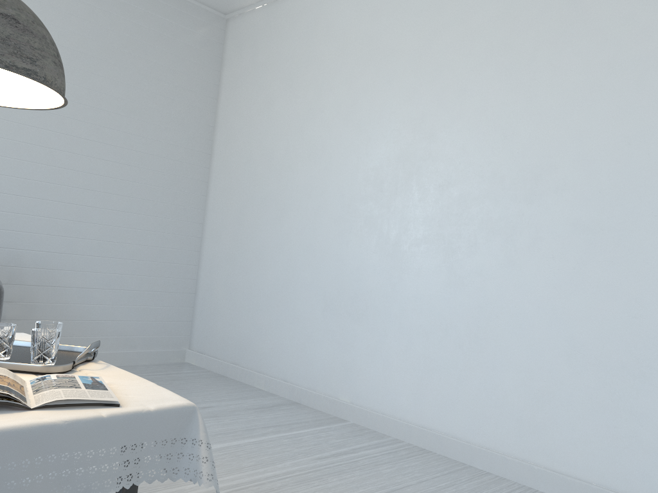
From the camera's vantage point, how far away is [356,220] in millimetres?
4506

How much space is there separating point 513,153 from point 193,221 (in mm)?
3478

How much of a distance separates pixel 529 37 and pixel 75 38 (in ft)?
12.4

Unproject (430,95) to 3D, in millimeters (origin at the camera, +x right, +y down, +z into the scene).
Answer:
(735, -1167, 4111)

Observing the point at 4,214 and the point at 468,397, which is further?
the point at 4,214

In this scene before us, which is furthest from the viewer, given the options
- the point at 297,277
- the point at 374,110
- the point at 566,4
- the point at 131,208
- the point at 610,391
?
the point at 131,208

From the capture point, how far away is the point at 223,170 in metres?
5.85

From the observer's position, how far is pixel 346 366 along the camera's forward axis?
4.44 m

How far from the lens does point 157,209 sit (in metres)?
5.64

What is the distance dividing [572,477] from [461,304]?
1195 millimetres

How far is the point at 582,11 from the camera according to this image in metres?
3.39

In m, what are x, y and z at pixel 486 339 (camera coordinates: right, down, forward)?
(1.01, 0.53, 3.63)

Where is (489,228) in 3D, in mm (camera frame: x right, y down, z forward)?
(1038, -181, 3690)

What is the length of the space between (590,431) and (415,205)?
184cm

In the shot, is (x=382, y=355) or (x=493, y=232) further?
(x=382, y=355)

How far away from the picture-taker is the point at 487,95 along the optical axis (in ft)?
12.4

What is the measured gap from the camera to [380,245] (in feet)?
14.2

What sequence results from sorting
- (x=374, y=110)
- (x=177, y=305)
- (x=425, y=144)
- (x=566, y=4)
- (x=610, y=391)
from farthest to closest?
(x=177, y=305) → (x=374, y=110) → (x=425, y=144) → (x=566, y=4) → (x=610, y=391)

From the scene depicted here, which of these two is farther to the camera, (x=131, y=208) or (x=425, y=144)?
(x=131, y=208)

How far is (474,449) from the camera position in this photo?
360 cm

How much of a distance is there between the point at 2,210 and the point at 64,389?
3.73 metres

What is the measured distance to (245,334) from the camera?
535 cm

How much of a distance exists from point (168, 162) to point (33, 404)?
4507mm
